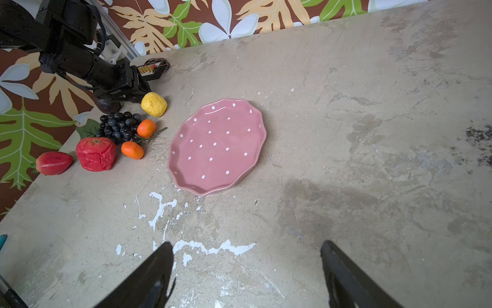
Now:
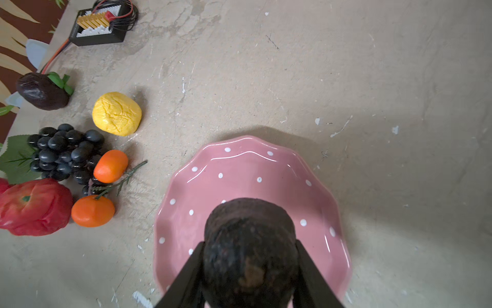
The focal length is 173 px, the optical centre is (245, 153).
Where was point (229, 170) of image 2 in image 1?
[213, 118]
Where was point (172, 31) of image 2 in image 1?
[188, 70]
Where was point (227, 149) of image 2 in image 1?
[213, 107]
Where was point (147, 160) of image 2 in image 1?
[167, 127]
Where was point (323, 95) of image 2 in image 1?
[262, 83]
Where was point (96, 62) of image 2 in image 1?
hidden
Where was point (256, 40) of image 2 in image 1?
[232, 68]
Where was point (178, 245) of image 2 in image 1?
[182, 156]
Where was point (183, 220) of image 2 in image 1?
[186, 144]
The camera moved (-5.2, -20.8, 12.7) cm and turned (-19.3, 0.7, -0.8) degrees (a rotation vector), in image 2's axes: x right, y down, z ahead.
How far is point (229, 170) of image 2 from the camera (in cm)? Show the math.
Match in image 1: (213, 118)
Lens distortion: small
With the camera's turn undone = (213, 118) rotated by (19.3, -0.7, 0.8) degrees = (207, 49)
Disparity in y = 49 - 170 = -121 px
Pixels from centre = 49 - 153 = -104 px
Depth = (focal length * move down - pixels from centre * move ahead) / disparity = (173 * (-20.8) - (-104) * 12.7) / (-121) = (-3598.4 - (-1320.8)) / (-121) = -2277.6 / (-121) = 18.8 cm
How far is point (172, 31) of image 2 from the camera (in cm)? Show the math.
Match in image 1: (188, 70)
Lens distortion: small, but non-square pixels can throw off triangulation
Depth ~ 29.2 cm
